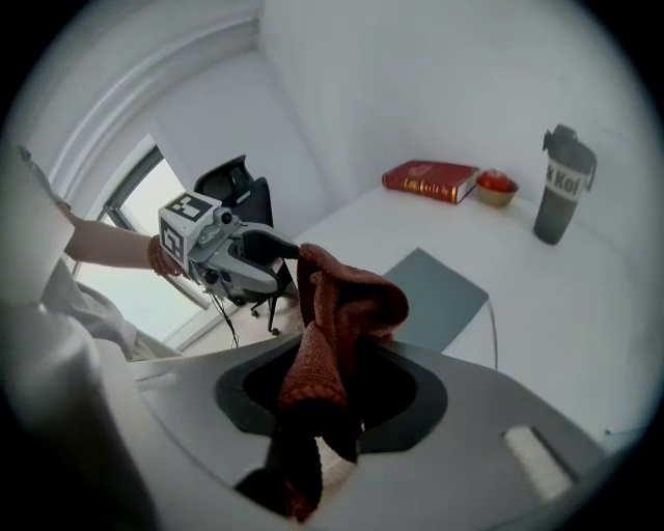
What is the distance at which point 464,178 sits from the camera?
0.313 meters

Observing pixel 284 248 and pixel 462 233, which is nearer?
pixel 284 248

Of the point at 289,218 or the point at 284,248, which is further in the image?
the point at 289,218

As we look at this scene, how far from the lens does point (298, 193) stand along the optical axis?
4.358 ft

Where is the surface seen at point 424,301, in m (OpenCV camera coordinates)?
(0.144, 0.062, 0.219)

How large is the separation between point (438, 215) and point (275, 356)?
0.431 m

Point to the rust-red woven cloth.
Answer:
[343, 301]

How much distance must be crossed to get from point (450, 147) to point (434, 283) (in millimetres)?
478

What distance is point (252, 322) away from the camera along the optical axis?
1385 mm

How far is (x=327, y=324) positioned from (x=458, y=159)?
0.617 metres

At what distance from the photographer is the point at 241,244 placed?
225 mm

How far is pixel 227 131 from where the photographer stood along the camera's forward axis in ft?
2.780

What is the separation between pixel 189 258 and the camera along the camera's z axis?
0.158m

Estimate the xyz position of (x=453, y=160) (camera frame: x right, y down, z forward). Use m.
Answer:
(0.401, -0.334, 0.384)

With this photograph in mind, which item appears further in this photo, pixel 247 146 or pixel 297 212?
pixel 297 212

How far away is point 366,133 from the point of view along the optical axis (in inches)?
24.05

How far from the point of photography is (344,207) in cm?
54.6

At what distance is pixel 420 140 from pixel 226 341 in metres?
2.130
